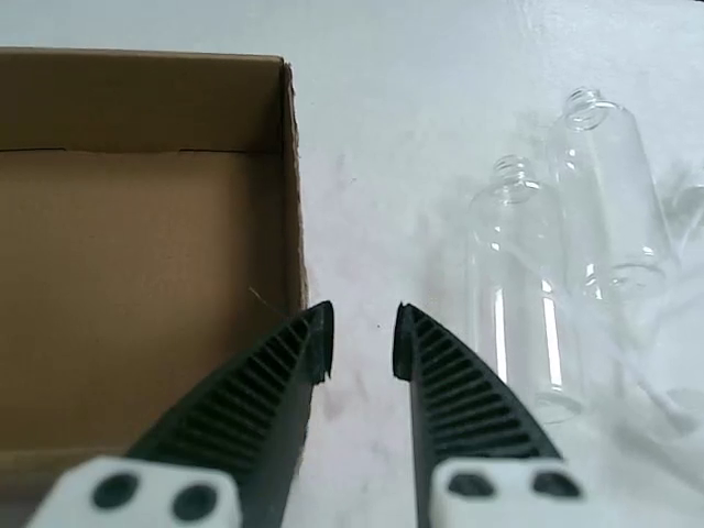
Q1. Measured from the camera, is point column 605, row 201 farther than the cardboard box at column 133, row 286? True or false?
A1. true

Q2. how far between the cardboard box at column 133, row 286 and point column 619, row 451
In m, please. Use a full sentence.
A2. The distance separating the cardboard box at column 133, row 286 and point column 619, row 451 is roughly 0.211 metres.

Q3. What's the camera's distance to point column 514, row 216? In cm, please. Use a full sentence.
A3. The z-distance from the camera to point column 514, row 216 is 26.4 centimetres.

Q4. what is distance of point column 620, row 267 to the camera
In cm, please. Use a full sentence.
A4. Along the camera's viewing axis, point column 620, row 267 is 25.2 centimetres out.

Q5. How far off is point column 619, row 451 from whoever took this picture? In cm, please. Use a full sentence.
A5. Measured from the camera, point column 619, row 451 is 19.8 centimetres away.

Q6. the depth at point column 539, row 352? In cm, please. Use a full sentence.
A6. The range from the camera to point column 539, row 352 is 21.9 centimetres.

